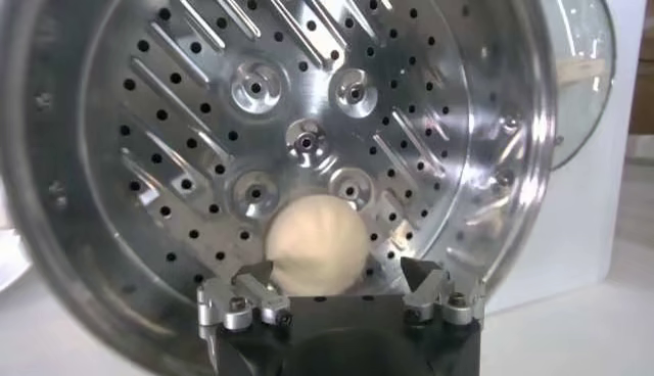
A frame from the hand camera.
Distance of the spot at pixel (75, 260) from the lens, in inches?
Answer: Roughly 6.5 inches.
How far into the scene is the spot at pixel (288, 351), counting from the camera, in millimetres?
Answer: Its depth is about 130 millimetres.
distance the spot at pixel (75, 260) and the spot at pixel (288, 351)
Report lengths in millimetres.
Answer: ~119 millimetres
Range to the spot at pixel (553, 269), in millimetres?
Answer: About 571 millimetres from the camera.
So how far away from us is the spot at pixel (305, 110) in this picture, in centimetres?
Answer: 24.2 centimetres or so.
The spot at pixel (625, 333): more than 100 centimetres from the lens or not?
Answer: No
